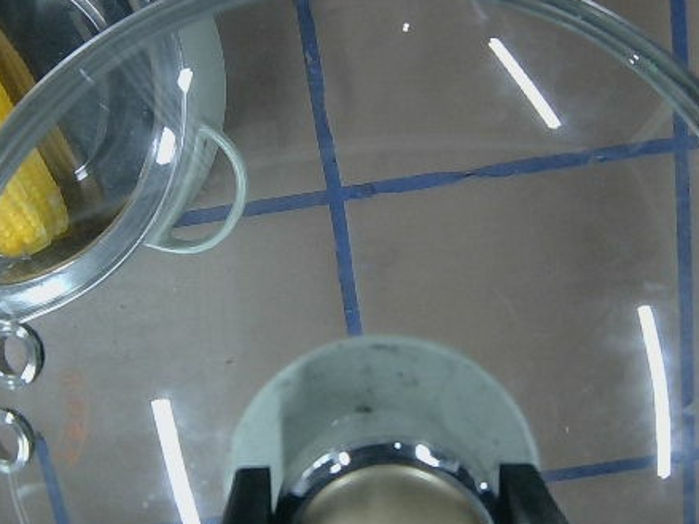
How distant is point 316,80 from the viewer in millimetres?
480

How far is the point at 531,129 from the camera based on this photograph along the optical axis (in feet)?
1.616

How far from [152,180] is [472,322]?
0.261 m

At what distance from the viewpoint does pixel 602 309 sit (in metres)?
0.529

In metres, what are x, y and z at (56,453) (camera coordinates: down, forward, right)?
(0.143, 0.552, -0.219)

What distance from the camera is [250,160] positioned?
49.5 cm

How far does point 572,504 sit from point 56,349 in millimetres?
403

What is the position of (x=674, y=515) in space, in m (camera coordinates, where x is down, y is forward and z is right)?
(0.195, 0.577, 0.250)

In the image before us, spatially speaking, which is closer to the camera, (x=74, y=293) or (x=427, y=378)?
(x=427, y=378)

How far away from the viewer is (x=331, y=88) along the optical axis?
482 millimetres

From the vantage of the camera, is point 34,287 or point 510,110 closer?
point 34,287

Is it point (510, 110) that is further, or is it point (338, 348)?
point (510, 110)

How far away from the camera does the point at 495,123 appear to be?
491 mm

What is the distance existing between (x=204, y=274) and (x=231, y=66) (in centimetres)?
14.5

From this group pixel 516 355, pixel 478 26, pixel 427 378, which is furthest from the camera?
pixel 516 355

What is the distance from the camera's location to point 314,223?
0.508 meters

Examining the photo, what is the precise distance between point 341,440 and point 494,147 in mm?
374

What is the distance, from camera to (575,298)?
527 millimetres

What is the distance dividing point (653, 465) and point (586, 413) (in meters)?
0.069

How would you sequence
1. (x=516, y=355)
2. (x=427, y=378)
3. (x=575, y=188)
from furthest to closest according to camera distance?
(x=516, y=355), (x=575, y=188), (x=427, y=378)

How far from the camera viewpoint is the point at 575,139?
0.495 m

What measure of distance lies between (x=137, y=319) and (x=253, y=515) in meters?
0.411

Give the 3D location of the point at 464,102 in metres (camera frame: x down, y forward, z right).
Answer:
(-0.106, 0.487, 0.076)
